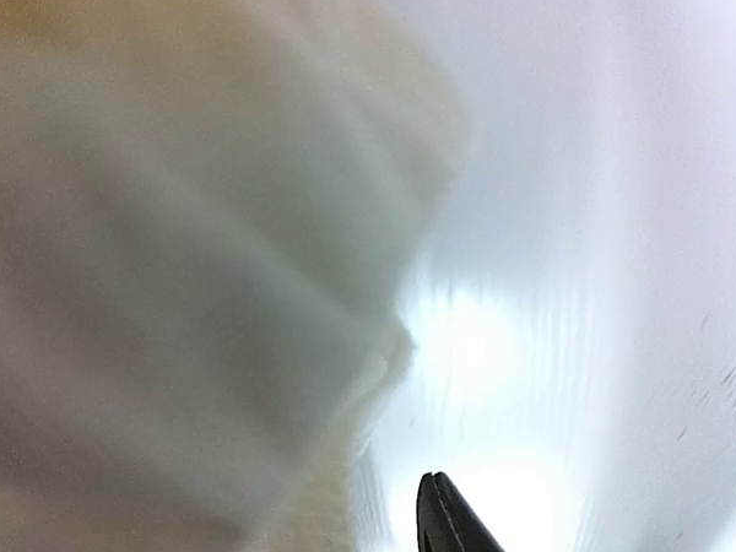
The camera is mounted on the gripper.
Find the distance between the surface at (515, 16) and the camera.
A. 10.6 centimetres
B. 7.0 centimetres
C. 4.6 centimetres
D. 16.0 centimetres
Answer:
A
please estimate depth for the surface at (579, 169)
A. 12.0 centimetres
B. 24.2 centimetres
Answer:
A
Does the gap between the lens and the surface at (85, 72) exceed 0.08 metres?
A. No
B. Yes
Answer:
B
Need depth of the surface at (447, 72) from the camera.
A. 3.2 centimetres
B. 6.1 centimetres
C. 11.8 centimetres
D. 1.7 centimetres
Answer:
C
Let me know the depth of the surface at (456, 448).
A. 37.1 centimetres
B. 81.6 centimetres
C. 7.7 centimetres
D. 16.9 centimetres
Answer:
D
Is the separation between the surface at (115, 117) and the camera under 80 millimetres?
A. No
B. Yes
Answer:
A
